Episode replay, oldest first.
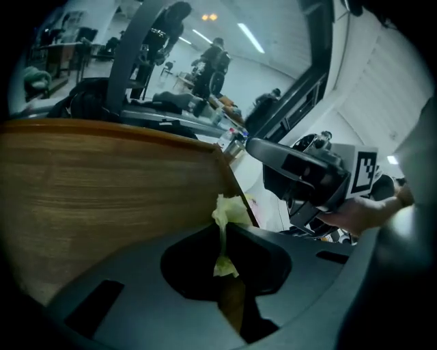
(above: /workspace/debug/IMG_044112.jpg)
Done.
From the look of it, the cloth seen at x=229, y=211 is 11 cm from the camera.
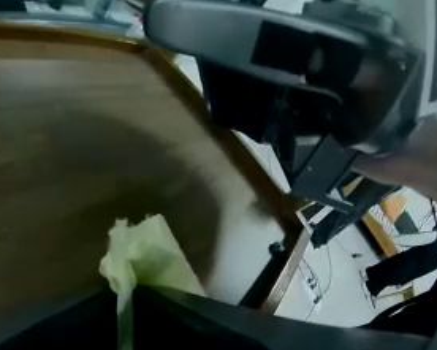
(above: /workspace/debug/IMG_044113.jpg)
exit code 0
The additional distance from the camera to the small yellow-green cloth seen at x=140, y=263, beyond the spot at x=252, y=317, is 3 cm.
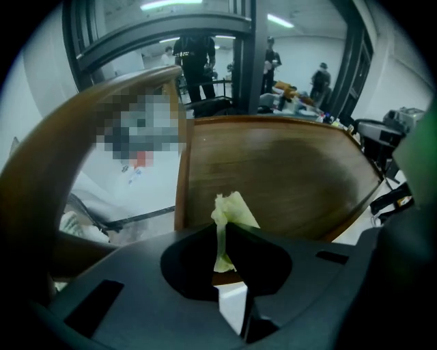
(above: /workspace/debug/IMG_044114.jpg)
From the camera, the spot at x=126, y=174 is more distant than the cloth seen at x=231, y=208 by 39 cm.
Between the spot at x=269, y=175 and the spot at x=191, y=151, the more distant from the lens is the spot at x=191, y=151.
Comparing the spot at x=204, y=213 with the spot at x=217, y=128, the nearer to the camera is the spot at x=204, y=213.
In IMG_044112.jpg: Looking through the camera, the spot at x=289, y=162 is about 11 cm away.
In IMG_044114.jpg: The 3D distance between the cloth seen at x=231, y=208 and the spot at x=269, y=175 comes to 9 cm.
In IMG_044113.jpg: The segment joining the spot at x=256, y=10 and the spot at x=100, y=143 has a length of 12 cm.
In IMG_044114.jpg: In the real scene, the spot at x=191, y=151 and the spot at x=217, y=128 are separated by 9 cm, point to point.
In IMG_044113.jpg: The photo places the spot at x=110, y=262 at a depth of 10 cm.
